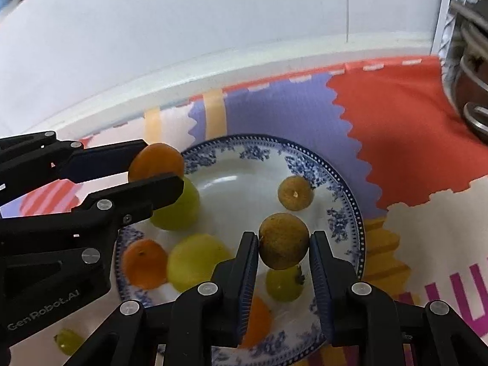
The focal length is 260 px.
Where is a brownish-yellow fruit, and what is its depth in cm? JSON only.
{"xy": [283, 234], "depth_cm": 11.2}
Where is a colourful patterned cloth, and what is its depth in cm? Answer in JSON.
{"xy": [449, 234], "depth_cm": 19.0}
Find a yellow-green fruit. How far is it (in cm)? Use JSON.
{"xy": [193, 259], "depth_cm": 16.1}
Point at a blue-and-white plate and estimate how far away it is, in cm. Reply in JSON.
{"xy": [238, 172], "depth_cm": 24.9}
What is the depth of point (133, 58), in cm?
26.9
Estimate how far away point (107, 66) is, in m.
0.265
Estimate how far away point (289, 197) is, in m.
0.209
